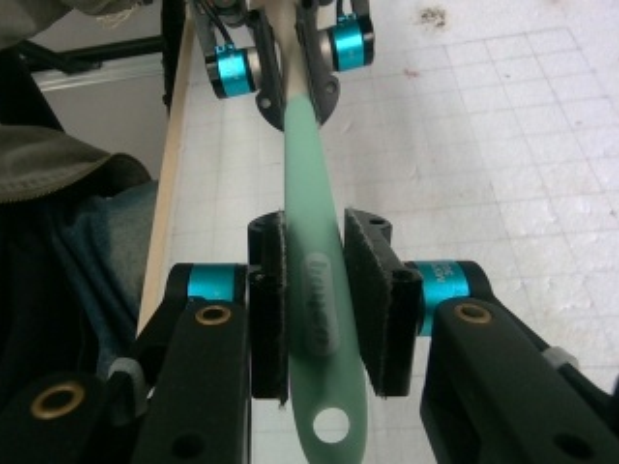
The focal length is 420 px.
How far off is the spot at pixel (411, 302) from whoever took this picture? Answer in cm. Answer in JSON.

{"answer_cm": 7.4}

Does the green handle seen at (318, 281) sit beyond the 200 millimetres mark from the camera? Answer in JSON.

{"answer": false}

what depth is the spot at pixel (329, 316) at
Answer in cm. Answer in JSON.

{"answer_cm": 8.7}

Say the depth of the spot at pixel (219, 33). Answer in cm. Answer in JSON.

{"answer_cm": 15.1}

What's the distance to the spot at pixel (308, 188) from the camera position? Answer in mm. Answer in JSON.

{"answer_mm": 101}

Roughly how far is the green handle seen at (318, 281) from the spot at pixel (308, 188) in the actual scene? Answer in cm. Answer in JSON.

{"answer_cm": 2.3}

